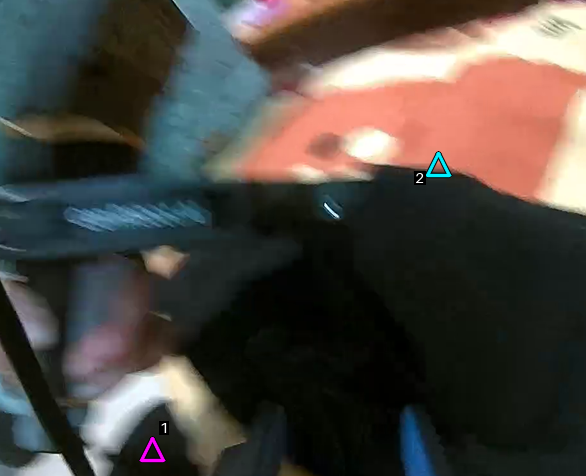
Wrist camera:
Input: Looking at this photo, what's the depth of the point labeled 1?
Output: 22.9 centimetres
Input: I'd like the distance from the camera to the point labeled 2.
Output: 20.7 centimetres
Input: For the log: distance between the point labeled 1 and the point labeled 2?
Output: 25.6 centimetres
